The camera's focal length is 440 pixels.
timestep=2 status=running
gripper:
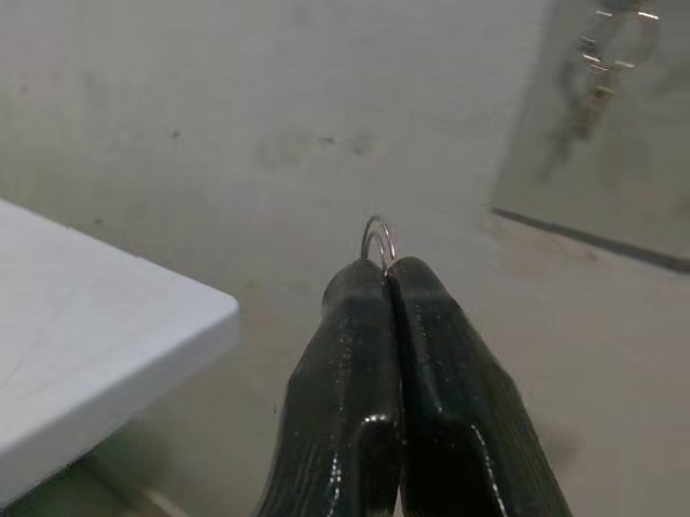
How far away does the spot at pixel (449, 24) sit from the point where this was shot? I'd estimate 13.9 inches.
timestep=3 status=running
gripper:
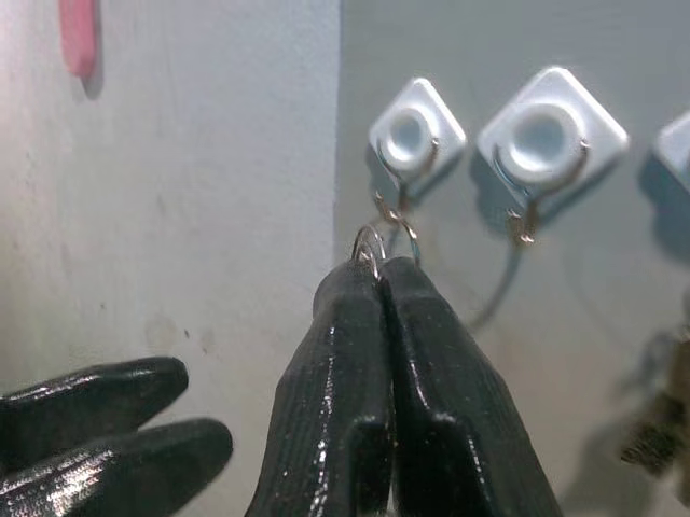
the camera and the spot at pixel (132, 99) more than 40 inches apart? No
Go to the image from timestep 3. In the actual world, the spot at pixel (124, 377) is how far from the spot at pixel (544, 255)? 6.4 inches
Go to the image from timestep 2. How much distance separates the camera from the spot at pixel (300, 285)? I'd estimate 20.3 inches.
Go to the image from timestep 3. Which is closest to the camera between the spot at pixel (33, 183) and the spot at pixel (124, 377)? I'd say the spot at pixel (124, 377).
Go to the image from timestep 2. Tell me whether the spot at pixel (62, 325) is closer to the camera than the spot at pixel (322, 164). Yes
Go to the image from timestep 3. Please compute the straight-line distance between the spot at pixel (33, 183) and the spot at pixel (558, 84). Looks like 34.6 inches.
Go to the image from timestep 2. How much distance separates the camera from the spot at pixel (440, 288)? About 3.2 inches from the camera.
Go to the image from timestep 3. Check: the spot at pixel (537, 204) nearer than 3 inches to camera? No
